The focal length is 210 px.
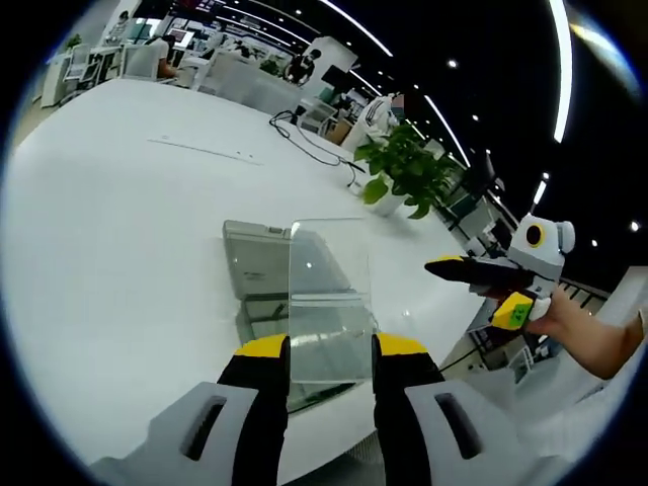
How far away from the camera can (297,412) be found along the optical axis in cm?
16.4

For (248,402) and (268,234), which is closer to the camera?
(248,402)

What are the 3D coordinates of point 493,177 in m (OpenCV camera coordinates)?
(1.600, -0.620, 1.547)

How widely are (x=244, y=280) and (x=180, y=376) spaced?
0.12 metres

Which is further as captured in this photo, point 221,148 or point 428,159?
point 428,159

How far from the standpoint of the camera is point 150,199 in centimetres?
22.3

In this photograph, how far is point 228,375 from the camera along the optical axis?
6.3 cm

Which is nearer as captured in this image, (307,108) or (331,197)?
(331,197)

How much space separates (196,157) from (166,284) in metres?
0.30

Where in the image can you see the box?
[258,265]

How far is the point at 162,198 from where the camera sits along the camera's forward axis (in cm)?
23.9

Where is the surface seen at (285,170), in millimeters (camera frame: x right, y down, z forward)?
(-116, -187, 533)

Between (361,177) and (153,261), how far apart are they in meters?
0.90

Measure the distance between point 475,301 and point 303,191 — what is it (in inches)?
34.53

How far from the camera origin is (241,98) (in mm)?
855

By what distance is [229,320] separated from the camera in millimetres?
200

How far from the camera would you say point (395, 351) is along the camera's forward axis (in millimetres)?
82

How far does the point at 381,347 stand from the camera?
87 millimetres
